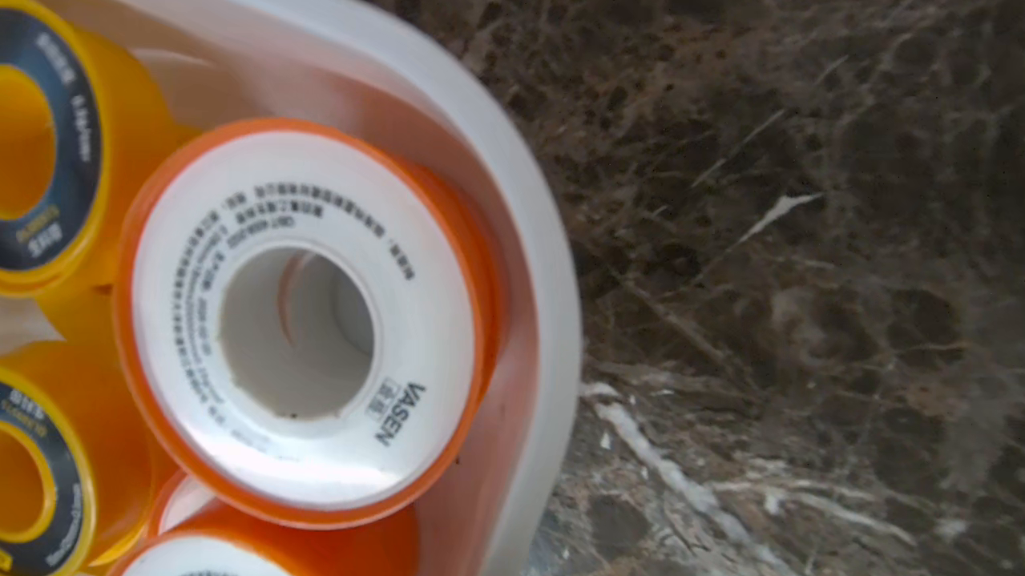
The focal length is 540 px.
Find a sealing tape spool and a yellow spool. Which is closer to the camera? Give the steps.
Sealing tape spool: at (274, 378), depth ≈ 10.6 cm
Yellow spool: at (34, 468), depth ≈ 13.3 cm
Comparison: 10.6 < 13.3
Closer: sealing tape spool
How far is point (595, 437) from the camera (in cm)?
14.5
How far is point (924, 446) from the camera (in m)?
0.129
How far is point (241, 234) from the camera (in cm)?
9.6
